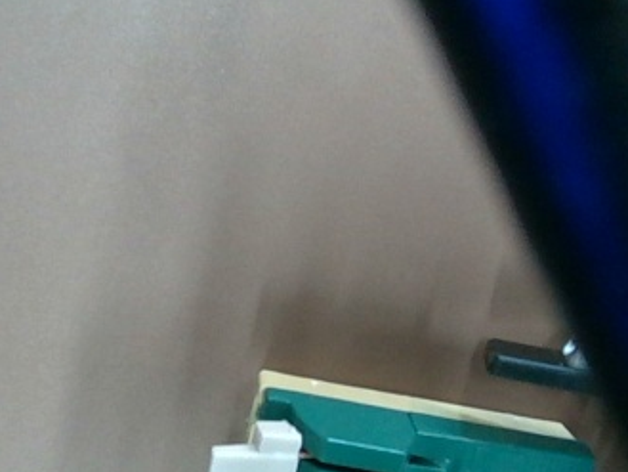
estimated depth of the spot at (525, 381):
274 mm
distance between the spot at (249, 88) and the spot at (44, 396):
132 mm
3D dist the spot at (275, 373) to the spot at (560, 174):
121 mm
measured depth of the spot at (44, 396):
262 mm
3D distance between the spot at (132, 216) and the spot at (581, 299):
158 mm
